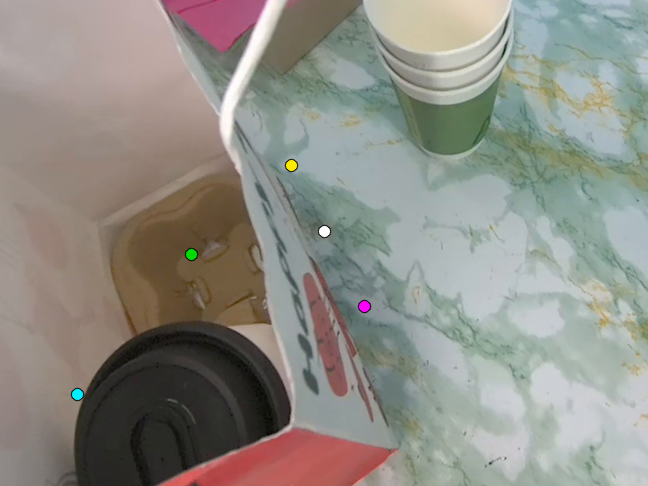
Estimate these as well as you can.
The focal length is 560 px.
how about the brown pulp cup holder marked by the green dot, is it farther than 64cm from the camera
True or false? False
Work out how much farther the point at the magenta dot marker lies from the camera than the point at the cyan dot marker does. The point at the magenta dot marker sits 10.9cm further back.
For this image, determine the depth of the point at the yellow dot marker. 45.4cm.
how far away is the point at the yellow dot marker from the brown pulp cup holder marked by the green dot Just about 9.6cm.
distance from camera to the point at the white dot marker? 43.0cm, roughly.
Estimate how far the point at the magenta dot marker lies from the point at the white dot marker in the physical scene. They're about 6.3cm apart.
